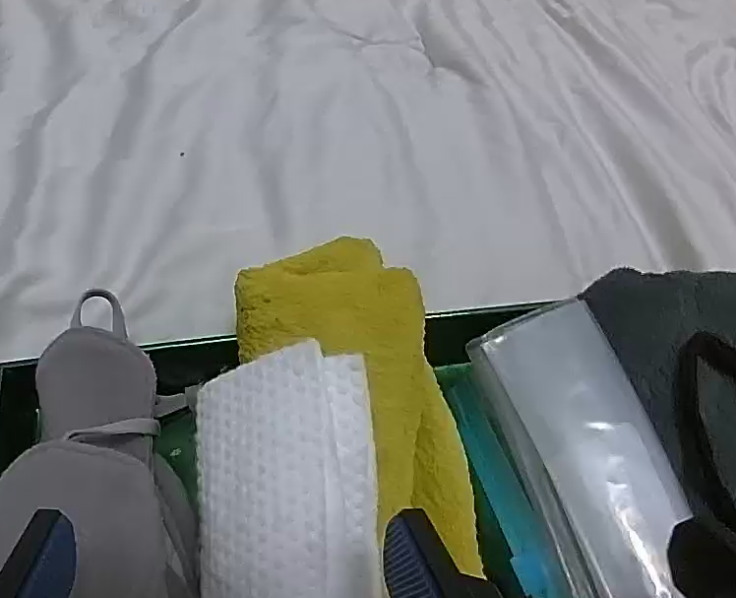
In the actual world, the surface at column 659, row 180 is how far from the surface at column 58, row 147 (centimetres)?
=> about 31.3cm
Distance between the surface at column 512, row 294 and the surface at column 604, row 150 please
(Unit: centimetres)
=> about 13.6cm
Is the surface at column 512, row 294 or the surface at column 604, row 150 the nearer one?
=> the surface at column 512, row 294
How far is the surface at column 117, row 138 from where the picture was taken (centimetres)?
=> about 26.8cm
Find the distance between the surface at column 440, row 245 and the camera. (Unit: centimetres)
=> about 25.0cm
